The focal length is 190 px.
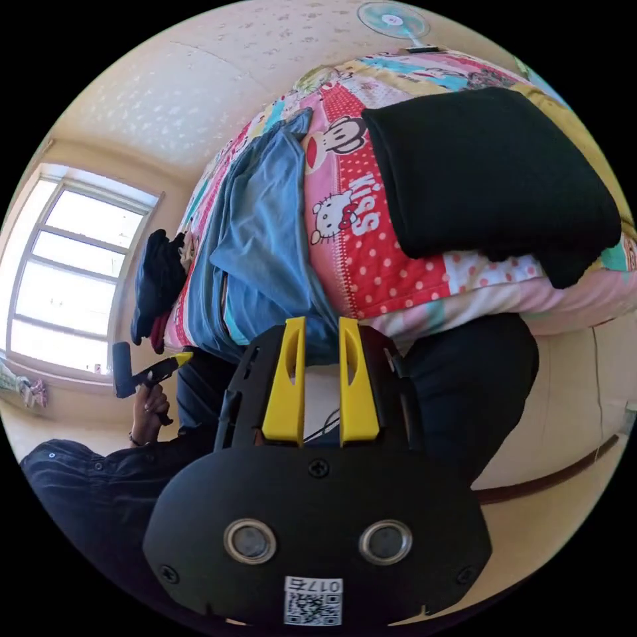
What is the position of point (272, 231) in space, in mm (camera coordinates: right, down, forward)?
(-69, -150, 273)

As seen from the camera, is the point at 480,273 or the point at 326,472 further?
the point at 480,273

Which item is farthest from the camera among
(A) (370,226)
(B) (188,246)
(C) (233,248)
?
(B) (188,246)

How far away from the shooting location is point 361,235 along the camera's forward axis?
0.187 meters

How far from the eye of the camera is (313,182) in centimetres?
25.6

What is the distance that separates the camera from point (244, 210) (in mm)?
363

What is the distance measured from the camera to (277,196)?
308mm

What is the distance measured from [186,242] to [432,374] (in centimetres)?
89.8

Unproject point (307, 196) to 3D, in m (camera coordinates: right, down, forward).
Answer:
(-0.012, -0.200, 0.252)

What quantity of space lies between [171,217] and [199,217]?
42.00 inches

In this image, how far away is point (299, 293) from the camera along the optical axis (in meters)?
0.212

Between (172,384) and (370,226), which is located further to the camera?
(172,384)

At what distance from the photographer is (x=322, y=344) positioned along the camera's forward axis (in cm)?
22.5

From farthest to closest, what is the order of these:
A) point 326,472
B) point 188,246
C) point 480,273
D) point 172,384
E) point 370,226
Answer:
1. point 172,384
2. point 188,246
3. point 370,226
4. point 480,273
5. point 326,472

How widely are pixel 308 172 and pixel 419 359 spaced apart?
1.154ft

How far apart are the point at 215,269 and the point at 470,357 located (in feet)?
1.499

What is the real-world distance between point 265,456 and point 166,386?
1682 millimetres

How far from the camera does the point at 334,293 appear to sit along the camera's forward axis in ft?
0.685

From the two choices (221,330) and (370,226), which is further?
(221,330)

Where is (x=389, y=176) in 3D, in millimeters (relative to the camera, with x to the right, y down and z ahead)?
(73, -146, 141)

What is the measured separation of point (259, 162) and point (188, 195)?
1604mm

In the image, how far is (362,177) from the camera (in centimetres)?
20.1

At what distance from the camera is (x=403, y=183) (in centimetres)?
12.8
